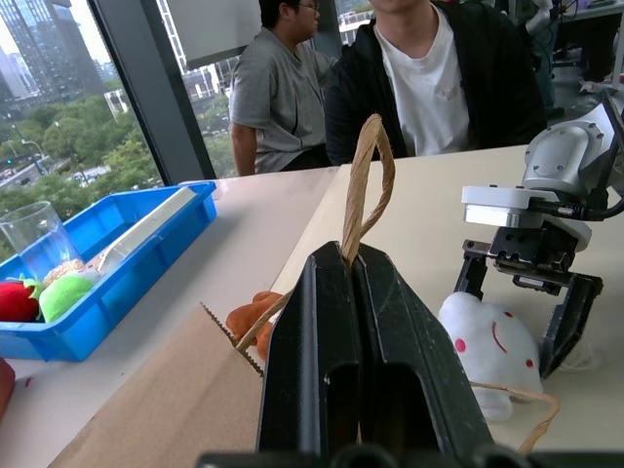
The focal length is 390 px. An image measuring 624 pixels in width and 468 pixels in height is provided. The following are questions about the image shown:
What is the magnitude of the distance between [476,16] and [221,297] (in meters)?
0.81

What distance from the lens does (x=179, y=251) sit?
0.55 meters

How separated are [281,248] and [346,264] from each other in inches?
17.02

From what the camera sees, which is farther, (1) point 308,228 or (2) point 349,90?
(2) point 349,90

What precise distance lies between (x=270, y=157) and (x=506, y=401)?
4.005 ft

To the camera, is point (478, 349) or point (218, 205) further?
point (218, 205)

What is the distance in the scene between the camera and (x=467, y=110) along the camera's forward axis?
2.840 ft

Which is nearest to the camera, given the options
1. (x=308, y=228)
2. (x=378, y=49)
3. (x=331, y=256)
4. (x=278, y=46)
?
(x=331, y=256)

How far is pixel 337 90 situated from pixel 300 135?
0.51 metres

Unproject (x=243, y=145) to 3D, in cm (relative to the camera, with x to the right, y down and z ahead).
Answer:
(-22.3, -31.2, 129.6)

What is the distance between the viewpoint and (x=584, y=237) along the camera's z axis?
26.6 cm

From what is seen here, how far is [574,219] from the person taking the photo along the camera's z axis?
0.856 feet

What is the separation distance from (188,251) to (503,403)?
0.45 m

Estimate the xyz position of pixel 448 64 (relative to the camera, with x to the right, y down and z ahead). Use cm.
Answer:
(30.7, -38.2, 83.6)

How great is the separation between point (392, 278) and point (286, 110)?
132.8 centimetres

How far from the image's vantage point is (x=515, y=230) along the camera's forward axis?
0.874 ft

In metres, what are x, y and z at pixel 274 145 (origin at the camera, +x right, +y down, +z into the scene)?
(-0.123, -0.324, 1.347)

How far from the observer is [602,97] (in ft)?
0.86

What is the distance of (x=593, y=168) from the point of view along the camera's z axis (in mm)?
251

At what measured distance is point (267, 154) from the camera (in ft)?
4.47

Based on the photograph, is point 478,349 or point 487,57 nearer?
point 478,349

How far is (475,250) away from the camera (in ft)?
0.95

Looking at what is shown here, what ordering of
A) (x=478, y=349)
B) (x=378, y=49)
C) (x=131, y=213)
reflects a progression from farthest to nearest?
1. (x=378, y=49)
2. (x=131, y=213)
3. (x=478, y=349)
